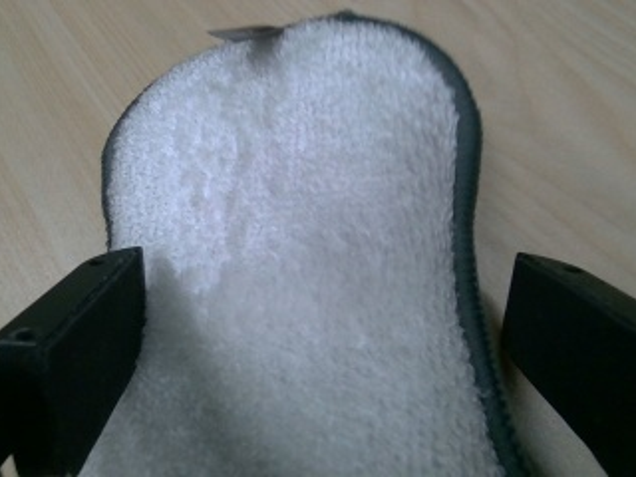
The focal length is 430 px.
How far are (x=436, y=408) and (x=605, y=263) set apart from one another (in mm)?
63

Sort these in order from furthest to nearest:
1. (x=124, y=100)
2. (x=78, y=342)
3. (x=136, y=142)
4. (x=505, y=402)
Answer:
(x=124, y=100) > (x=136, y=142) > (x=505, y=402) > (x=78, y=342)

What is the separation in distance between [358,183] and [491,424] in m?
0.055

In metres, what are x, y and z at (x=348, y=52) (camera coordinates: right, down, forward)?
(0.008, -0.049, 0.116)

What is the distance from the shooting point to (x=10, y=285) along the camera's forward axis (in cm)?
11.5

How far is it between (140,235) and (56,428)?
1.93 inches

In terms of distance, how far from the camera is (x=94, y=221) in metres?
0.117

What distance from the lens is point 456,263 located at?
93 millimetres

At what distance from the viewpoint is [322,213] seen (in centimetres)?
9.8

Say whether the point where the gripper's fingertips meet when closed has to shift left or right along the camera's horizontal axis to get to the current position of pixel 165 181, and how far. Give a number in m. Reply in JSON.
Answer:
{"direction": "left", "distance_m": 0.037}

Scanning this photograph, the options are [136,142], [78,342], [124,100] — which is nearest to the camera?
[78,342]

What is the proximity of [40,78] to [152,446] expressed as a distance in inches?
5.09

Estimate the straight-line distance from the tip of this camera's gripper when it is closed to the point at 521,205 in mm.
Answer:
57

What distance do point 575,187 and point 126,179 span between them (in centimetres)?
11.8

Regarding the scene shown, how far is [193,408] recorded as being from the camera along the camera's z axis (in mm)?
85

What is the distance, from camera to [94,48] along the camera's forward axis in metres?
0.145

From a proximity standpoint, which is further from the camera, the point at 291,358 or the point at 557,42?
the point at 557,42

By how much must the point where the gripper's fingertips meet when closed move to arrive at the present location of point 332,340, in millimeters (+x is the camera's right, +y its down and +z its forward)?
(4, 14, -25)

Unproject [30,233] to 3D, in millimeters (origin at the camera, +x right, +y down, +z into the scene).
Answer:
(-85, -1, 120)

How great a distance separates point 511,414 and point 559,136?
0.260 feet

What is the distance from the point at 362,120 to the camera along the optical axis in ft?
0.347

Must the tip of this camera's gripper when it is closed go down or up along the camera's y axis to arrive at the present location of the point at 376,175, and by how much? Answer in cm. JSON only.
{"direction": "up", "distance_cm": 2.1}

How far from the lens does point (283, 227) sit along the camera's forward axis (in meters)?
0.097

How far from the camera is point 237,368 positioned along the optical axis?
0.286 feet

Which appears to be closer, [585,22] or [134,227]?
[134,227]

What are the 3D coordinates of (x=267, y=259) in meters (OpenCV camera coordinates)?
(-0.011, 0.005, 0.095)

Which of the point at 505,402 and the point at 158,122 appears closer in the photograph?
the point at 505,402
